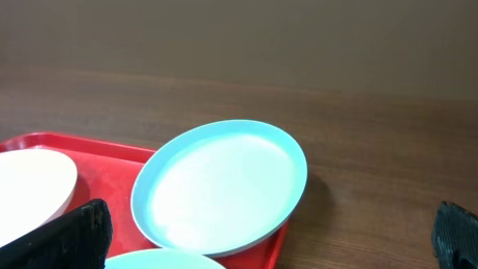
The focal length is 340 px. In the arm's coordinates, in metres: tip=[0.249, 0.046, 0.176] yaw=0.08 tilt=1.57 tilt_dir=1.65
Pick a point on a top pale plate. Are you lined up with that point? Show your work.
Top pale plate: at (218, 187)
Where the gripper would land if it went straight down: below the image
Offset right in the image ≈ -0.062 m
Offset up in the image ≈ 0.224 m
Image right, in the arm's axes = (cos(yaw), sin(yaw)) = (cos(0.08), sin(0.08)) = (0.997, 0.080)
Image up, in the arm's axes = (-sin(yaw), cos(yaw)) = (-0.080, 0.997)
Move = offset right * image right + offset up * image up = -0.062 * (0.997, 0.080) + 0.224 * (-0.080, 0.997) = (-0.080, 0.218) m
Target = tip + move = (0.249, 0.046) + (-0.080, 0.218) = (0.169, 0.264) m
Length of the move = sqrt((-0.080)^2 + 0.218^2) = 0.232 m
Lined up (within 0.02 m)? 0.232 >= 0.02, so no
